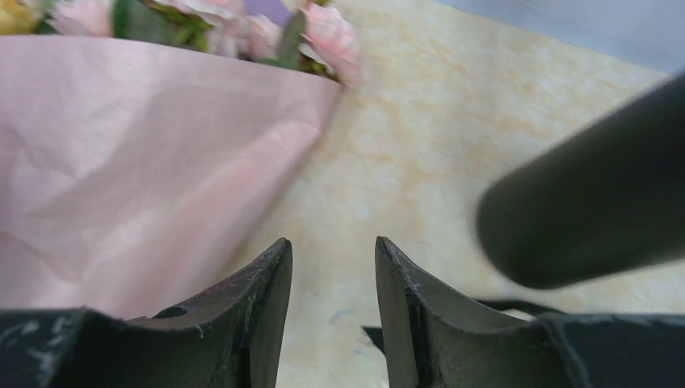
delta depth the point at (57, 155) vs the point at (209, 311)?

I'd say 11.5 cm.

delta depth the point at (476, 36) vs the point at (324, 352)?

I'd say 12.8 cm.

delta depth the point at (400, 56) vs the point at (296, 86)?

I'd say 9.6 cm.

